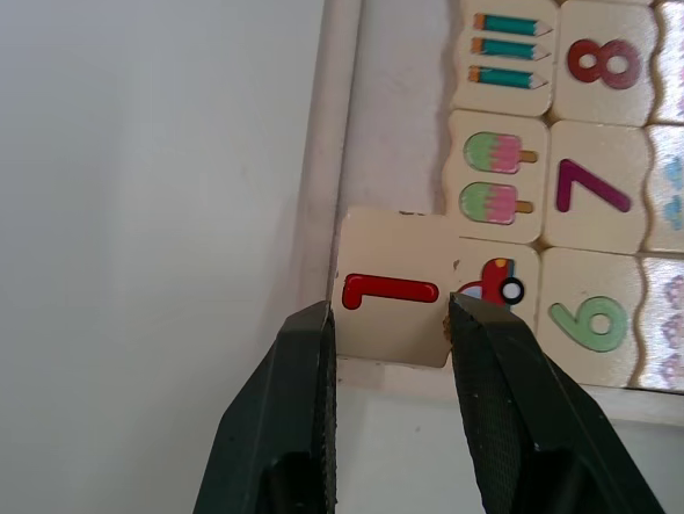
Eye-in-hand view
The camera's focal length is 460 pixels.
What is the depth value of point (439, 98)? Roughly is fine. roughly 5 inches
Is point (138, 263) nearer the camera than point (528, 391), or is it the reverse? point (528, 391)
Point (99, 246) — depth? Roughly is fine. roughly 5 inches
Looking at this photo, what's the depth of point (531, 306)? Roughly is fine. roughly 5 inches
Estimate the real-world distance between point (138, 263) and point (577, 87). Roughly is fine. roughly 5 inches
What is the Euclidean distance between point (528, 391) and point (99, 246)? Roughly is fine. roughly 5 inches
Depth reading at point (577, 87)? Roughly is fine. roughly 5 inches
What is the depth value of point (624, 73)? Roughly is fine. roughly 5 inches
